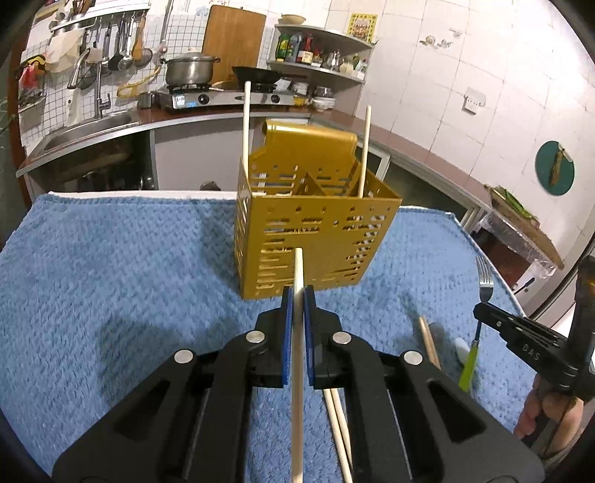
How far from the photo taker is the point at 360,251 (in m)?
0.245

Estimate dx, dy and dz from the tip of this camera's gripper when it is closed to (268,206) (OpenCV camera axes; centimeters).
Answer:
(-2.1, -5.7, 3.5)

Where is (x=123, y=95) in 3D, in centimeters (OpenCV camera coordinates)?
(-94.3, -76.8, 79.3)

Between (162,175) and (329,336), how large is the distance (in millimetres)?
1046

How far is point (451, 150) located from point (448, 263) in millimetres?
1276

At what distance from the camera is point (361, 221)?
0.213 meters

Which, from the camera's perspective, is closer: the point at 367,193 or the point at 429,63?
the point at 367,193

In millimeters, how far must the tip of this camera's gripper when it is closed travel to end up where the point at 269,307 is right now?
118

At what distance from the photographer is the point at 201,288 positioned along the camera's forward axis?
9.18 inches

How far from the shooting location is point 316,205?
0.591 feet

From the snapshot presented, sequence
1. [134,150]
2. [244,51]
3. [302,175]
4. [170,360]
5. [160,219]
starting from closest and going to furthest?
[170,360]
[302,175]
[160,219]
[134,150]
[244,51]

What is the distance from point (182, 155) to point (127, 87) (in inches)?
23.94

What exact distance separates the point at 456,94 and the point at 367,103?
70.7 cm

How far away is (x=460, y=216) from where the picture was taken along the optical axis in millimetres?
871

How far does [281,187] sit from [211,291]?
0.137 meters

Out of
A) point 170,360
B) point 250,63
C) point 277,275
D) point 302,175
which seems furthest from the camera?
point 250,63

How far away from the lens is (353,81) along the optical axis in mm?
1469

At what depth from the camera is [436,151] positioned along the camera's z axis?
1.282 m

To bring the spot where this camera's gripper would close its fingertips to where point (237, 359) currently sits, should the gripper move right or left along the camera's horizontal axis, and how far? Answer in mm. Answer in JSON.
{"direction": "left", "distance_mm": 20}

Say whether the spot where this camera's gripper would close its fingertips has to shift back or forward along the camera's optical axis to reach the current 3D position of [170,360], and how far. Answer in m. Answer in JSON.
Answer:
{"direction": "back", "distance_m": 0.069}

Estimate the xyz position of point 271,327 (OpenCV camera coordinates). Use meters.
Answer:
(-0.010, 0.037, 0.087)

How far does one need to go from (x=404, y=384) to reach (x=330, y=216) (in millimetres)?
150

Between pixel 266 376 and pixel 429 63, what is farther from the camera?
pixel 429 63

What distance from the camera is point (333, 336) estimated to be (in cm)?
7.9

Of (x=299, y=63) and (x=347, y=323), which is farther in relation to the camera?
(x=299, y=63)

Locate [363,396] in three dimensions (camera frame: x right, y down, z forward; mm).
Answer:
(18, 44, 51)

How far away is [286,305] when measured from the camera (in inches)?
3.98
